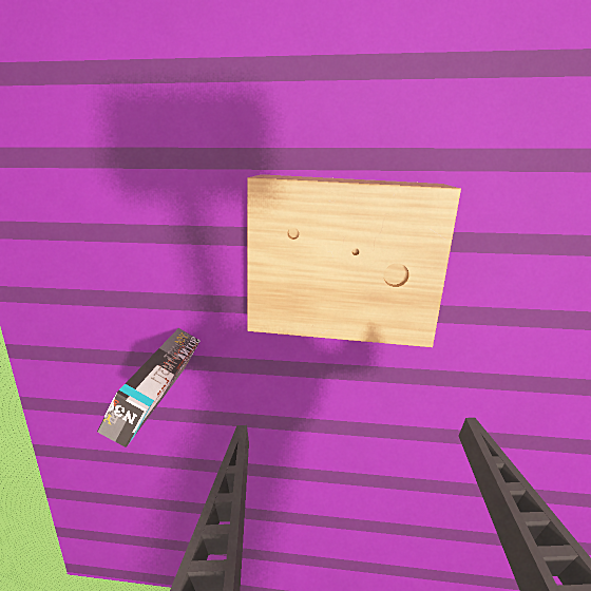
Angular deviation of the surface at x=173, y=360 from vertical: 0°
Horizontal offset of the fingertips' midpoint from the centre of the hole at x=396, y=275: 3.3 centimetres
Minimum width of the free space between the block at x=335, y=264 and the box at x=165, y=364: 5.2 centimetres
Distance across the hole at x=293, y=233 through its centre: 0.7 centimetres
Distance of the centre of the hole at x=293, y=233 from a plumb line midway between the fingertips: 5.6 centimetres
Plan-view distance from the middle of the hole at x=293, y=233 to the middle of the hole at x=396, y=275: 6.1 centimetres
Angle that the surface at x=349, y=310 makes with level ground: 0°
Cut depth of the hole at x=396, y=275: 0.5 centimetres
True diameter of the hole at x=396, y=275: 1.4 centimetres
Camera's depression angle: 69°
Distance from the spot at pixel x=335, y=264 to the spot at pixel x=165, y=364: 12.4 centimetres
